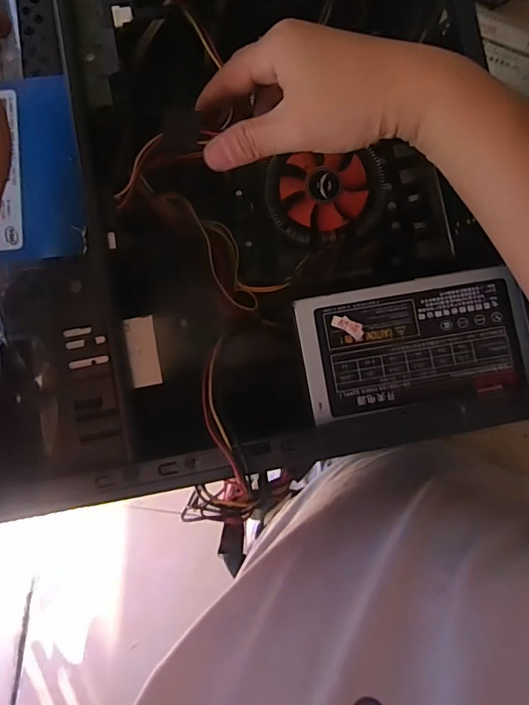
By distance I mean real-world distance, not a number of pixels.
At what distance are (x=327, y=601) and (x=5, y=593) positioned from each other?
58.97 inches

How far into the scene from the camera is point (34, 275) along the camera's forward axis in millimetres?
276

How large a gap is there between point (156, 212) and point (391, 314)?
168mm

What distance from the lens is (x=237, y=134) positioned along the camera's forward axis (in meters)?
0.23

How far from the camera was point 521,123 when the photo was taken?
0.663ft

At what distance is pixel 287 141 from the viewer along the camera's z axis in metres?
0.23

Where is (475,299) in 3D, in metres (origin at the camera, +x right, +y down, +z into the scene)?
(0.128, -0.037, 0.275)

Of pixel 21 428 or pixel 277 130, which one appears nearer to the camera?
pixel 277 130

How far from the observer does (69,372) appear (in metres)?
0.28

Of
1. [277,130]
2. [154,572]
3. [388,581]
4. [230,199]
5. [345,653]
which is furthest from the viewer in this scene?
[154,572]

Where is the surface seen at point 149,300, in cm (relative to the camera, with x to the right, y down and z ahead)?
(-7.3, -3.9, 29.6)

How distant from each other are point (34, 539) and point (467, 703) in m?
1.55

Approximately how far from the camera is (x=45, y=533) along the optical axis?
1.52 meters

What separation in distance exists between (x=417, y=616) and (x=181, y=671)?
124mm

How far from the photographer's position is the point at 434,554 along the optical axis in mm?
300

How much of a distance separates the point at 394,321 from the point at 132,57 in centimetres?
25.9

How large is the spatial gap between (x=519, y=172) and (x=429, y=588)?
222 millimetres

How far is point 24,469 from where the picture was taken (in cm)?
28.5

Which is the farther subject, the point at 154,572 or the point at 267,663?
the point at 154,572

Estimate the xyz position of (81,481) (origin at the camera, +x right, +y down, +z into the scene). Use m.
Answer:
(-0.102, 0.064, 0.281)

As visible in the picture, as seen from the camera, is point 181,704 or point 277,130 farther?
point 181,704

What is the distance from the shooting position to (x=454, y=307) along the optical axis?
0.28 meters

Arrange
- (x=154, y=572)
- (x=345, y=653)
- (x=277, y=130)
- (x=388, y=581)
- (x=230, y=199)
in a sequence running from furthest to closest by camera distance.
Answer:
(x=154, y=572) > (x=230, y=199) > (x=388, y=581) > (x=345, y=653) > (x=277, y=130)
